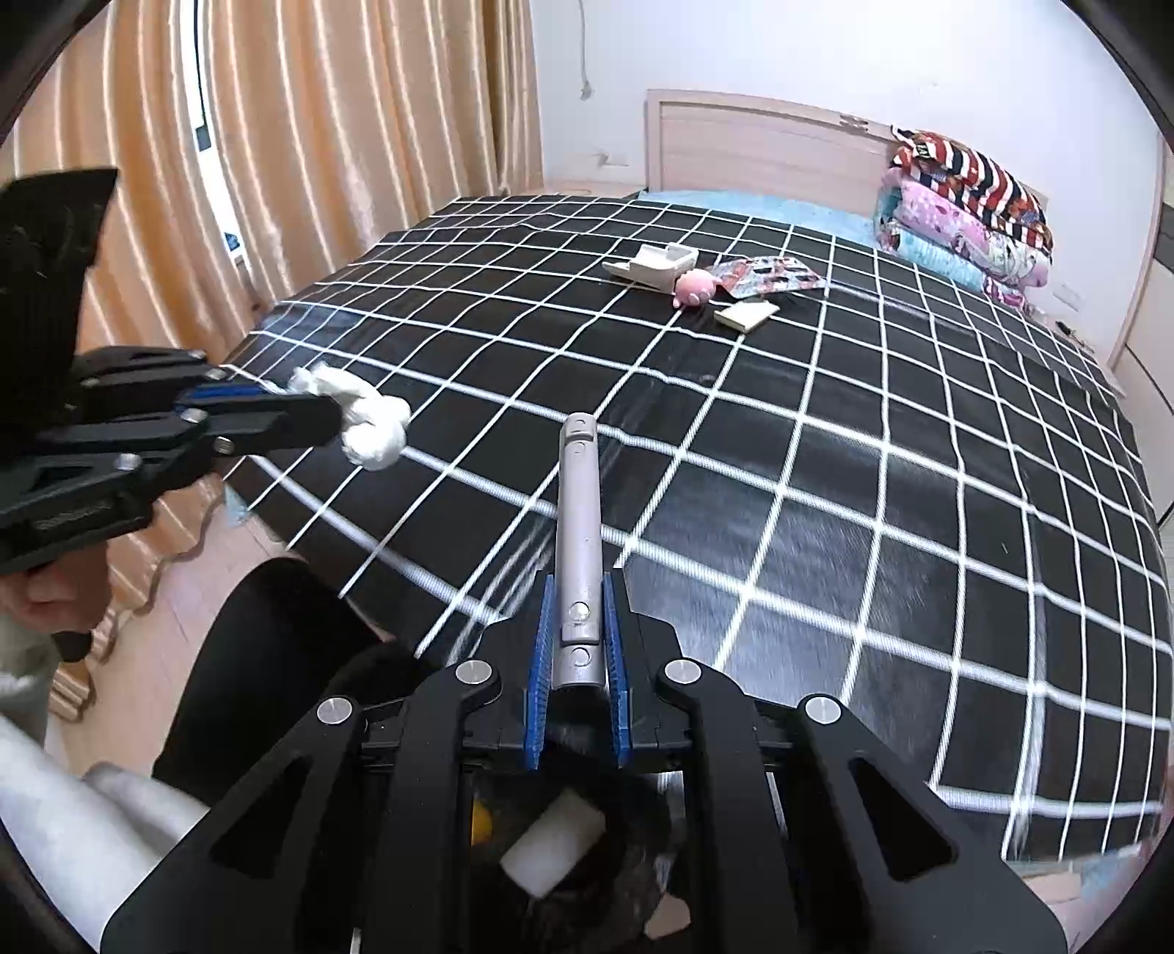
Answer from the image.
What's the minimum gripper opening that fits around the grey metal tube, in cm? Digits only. 1.3
